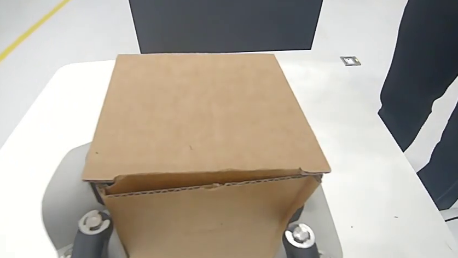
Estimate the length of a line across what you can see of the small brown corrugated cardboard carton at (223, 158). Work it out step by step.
Actual span ≈ 8.3 cm
Endpoints: (85, 163), (324, 156)
Span in pixels = sqrt((324 - 85)^2 + (163 - 156)^2) = 239 px
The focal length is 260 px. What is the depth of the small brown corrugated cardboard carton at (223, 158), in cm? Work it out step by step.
Depth = focal length * actual span / span in pixels = 260 * 8.3 / 239 = 9.0 cm
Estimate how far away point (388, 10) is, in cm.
242.8
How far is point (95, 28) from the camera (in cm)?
257.3
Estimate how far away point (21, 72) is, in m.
2.060
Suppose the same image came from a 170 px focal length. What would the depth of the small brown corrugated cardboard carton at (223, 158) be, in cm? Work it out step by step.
Depth = focal length * actual span / span in pixels = 170 * 8.3 / 239 = 5.9 cm
